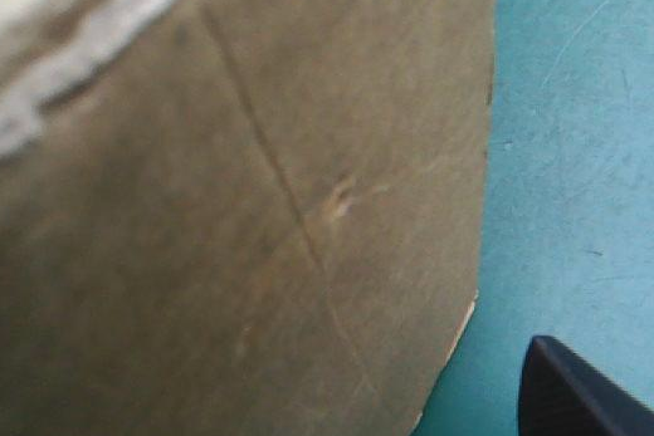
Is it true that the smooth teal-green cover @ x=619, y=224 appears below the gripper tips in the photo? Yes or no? no
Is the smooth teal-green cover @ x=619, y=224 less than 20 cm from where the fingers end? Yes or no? yes
